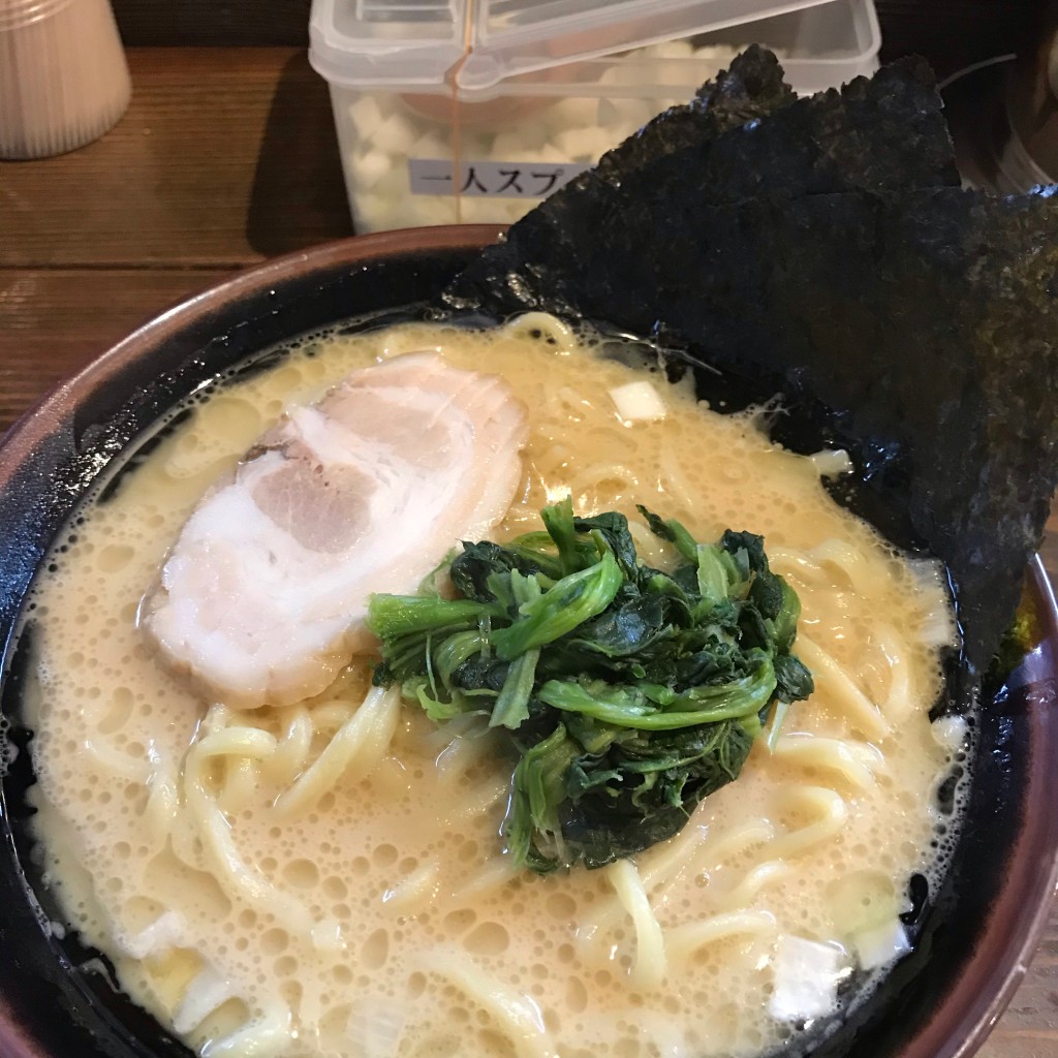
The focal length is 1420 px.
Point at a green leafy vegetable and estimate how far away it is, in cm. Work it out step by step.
Position in the image: (603, 673)
Edge pixels: (381, 663), (809, 686)
Apparent size = sqrt((809 - 381)**2 + (686 - 663)**2) = 429 px
Physical size ~ 7.6 cm
Depth = focal length * physical size / apparent size = 1420 * 7.6 / 429 = 25.2 cm
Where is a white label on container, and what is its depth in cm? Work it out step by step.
Position in the image: (490, 177)
Edge pixels: (409, 177), (589, 168)
Apparent size = sqrt((589 - 409)**2 + (177 - 168)**2) = 180 px
Physical size ~ 4.3 cm
Depth = focal length * physical size / apparent size = 1420 * 4.3 / 180 = 33.9 cm
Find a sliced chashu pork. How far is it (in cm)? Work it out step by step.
Position in the image: (333, 525)
Edge pixels: (177, 664), (500, 379)
Apparent size = sqrt((500 - 177)**2 + (664 - 379)**2) = 431 px
Physical size ~ 8.8 cm
Depth = focal length * physical size / apparent size = 1420 * 8.8 / 431 = 29.0 cm
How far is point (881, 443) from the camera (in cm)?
31.0
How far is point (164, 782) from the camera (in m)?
0.261
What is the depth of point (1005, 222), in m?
0.267
